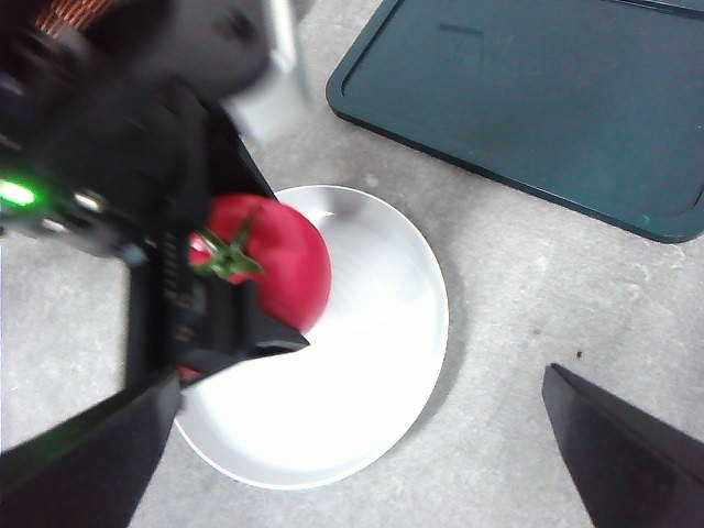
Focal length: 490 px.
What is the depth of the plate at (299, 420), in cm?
28.0
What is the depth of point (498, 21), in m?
0.36
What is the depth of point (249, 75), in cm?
14.5
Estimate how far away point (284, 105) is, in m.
0.17
